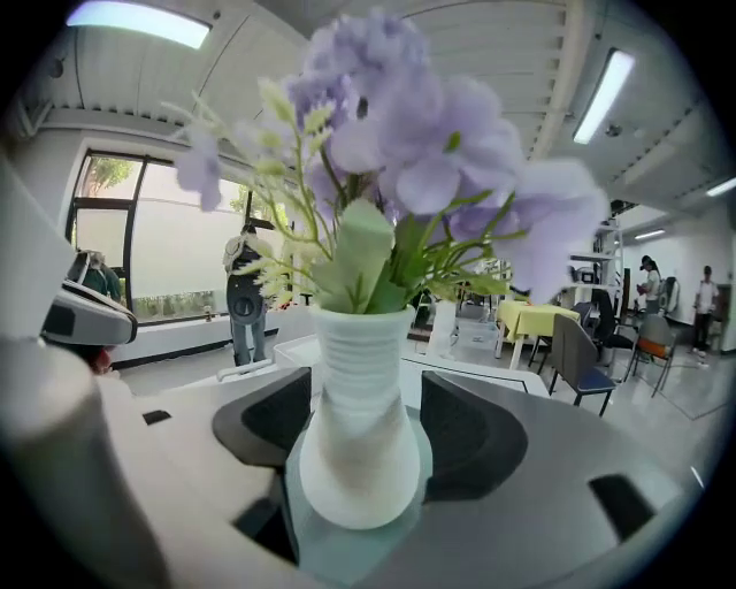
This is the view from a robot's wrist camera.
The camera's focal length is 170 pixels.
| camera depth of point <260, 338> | 1572 mm. |
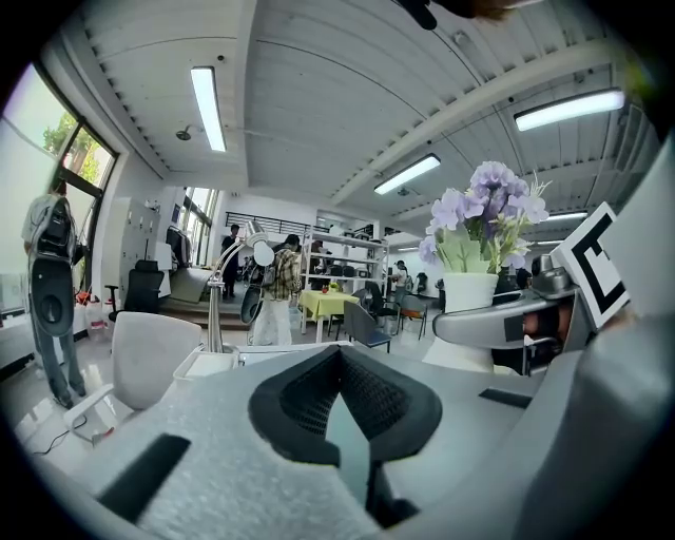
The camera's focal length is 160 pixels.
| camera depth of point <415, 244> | 4430 mm. |
